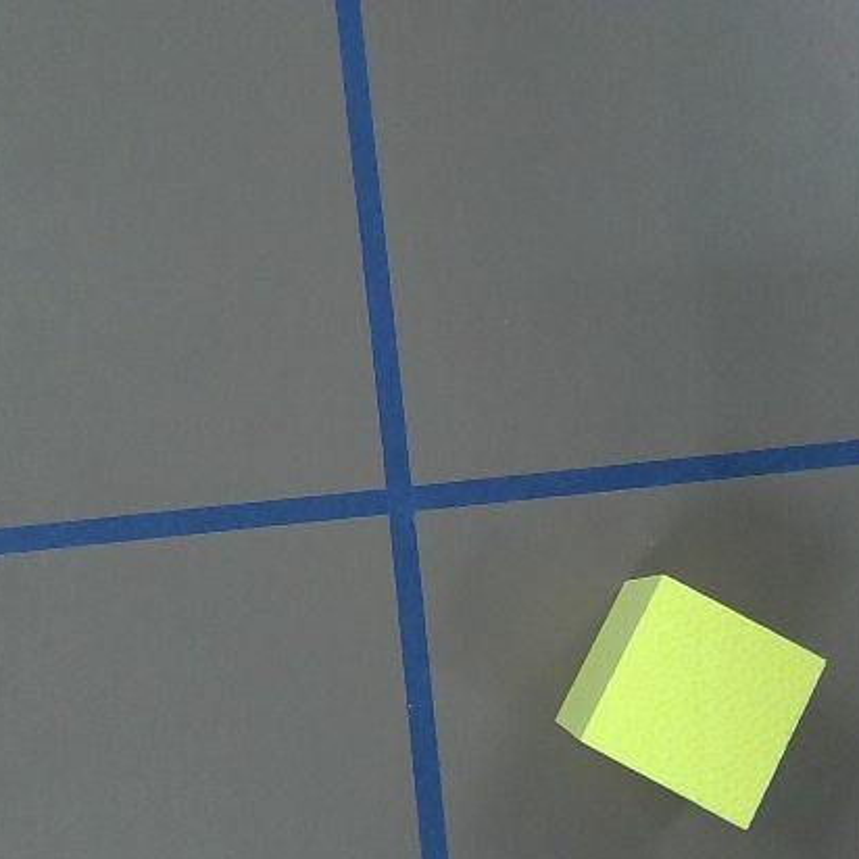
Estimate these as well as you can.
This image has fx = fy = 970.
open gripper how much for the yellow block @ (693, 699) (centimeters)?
7.5 cm or so.
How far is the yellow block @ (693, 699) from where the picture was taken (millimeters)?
Roughly 311 mm.
